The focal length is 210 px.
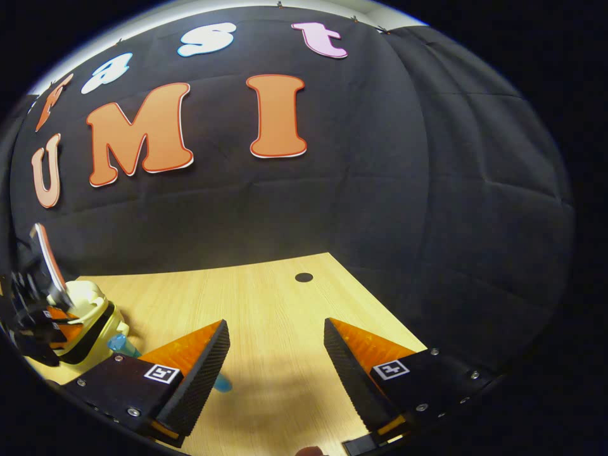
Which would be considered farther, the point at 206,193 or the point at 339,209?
the point at 339,209

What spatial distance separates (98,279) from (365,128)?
118.6cm

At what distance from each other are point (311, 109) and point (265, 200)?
0.354 metres

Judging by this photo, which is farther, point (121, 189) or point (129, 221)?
point (129, 221)

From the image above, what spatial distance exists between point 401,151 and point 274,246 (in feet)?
1.849

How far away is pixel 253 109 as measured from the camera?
1.528 feet

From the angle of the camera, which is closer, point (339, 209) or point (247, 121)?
point (247, 121)

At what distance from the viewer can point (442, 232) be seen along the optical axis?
53.1 centimetres

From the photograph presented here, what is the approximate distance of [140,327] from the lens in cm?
31.9

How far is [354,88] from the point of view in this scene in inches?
20.79

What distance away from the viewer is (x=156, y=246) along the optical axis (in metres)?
0.532

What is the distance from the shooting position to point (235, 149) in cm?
50.0

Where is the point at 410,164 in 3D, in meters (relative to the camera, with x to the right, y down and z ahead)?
(0.351, -0.230, 0.568)

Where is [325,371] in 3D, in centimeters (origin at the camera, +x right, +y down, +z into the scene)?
(5.1, 28.1, 27.3)

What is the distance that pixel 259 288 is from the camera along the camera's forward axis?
0.534 m

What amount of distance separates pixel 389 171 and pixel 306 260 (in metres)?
0.462

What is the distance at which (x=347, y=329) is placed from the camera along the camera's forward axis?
0.404ft
